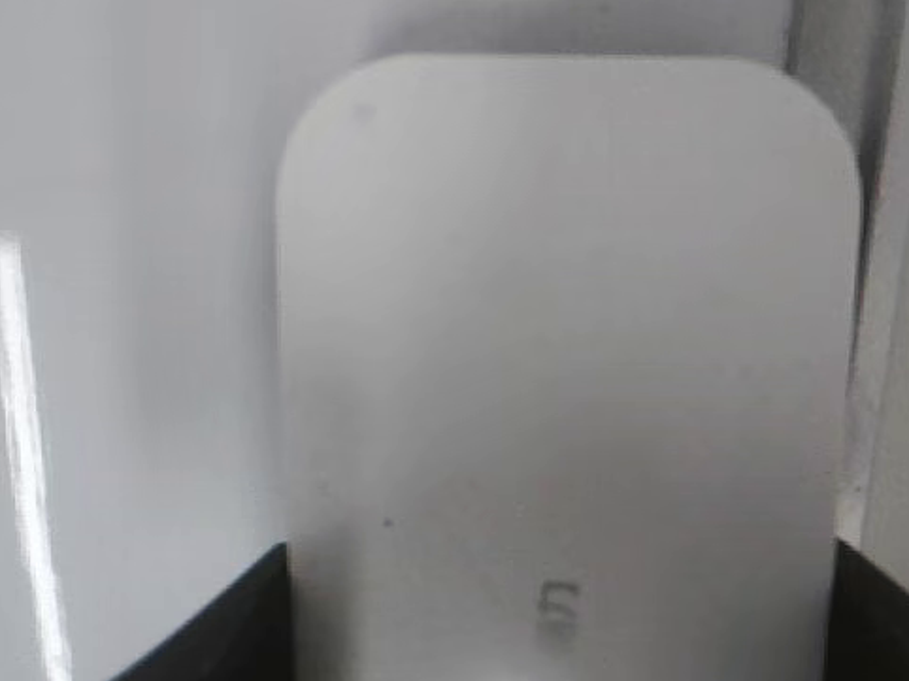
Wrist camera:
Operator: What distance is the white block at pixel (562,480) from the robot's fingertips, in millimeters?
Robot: roughly 30 mm
